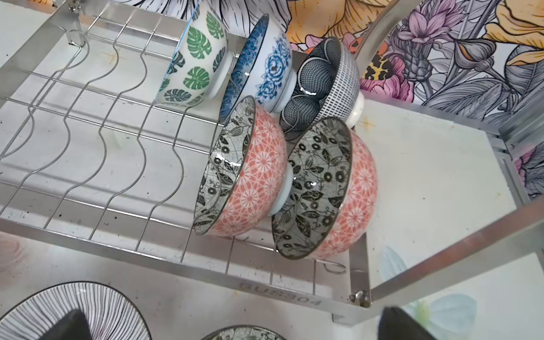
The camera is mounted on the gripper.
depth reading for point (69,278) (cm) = 24.8
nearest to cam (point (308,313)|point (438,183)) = point (308,313)
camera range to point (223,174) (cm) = 30.2
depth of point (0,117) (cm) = 30.2
